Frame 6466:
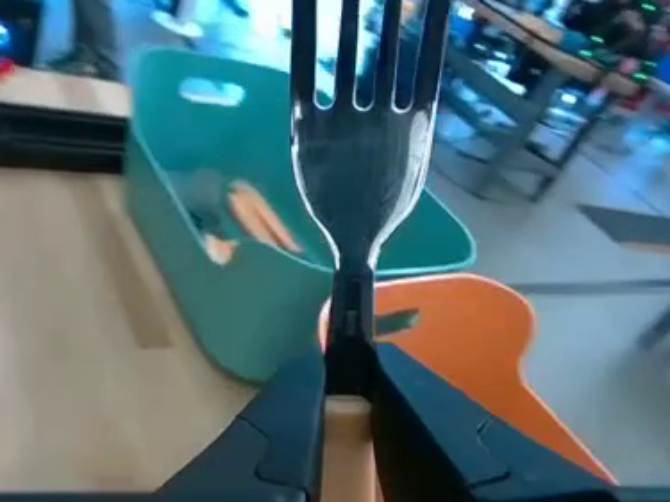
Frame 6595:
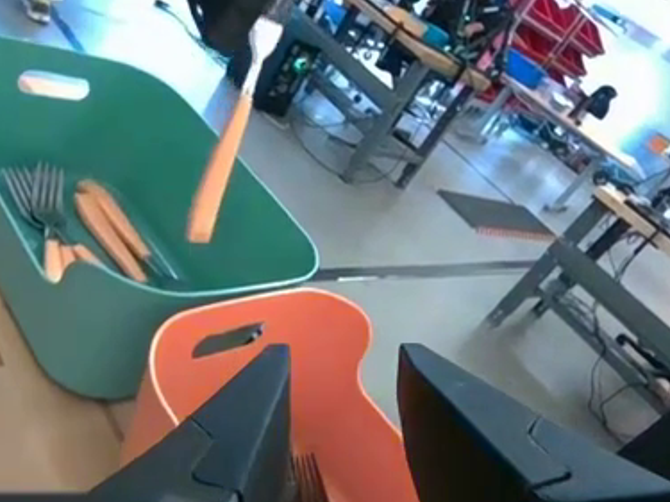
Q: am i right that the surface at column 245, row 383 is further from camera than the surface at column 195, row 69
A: No.
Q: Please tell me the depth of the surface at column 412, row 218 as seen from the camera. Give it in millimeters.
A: 3454 mm.
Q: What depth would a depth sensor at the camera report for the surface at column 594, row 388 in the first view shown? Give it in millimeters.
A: It's about 2213 mm away.
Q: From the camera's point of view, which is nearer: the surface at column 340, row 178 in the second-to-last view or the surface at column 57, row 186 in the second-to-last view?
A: Going with the surface at column 340, row 178 in the second-to-last view.
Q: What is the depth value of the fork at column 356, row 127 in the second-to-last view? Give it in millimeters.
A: About 102 mm.
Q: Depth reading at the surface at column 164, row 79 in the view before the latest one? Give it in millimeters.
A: I'd estimate 472 mm.
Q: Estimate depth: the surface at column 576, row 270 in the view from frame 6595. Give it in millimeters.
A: Approximately 2719 mm.
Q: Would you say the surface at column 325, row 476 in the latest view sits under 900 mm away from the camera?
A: Yes.
